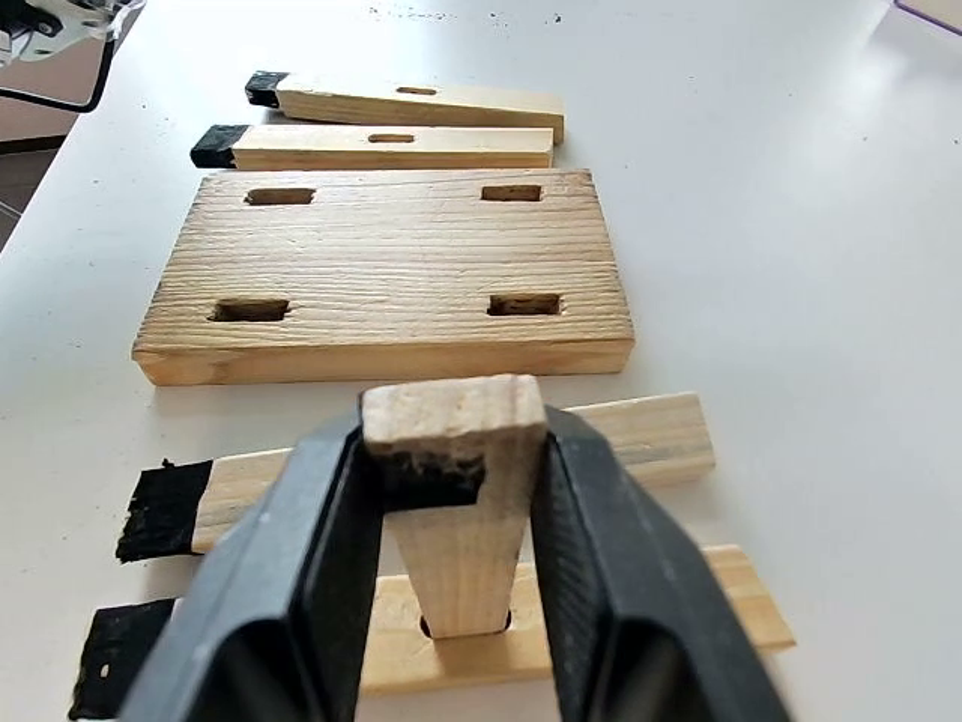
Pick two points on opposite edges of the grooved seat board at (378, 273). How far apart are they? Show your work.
Physical size ≈ 22.7 cm
Edges: (161, 279), (615, 267)
Size in the image = √((615 − 161)² + (279 − 267)²) = 454 px
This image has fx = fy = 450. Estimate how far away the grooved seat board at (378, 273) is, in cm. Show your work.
Depth = focal length × physical size / size in the image = 450 × 22.7 / 454 = 22.5 cm
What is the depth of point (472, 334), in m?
0.208
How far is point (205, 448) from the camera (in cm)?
20.7
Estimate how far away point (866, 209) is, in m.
0.299
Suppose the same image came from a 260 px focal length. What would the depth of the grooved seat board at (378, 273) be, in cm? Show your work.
Depth = focal length × physical size / size in the image = 260 × 22.7 / 454 = 13.0 cm
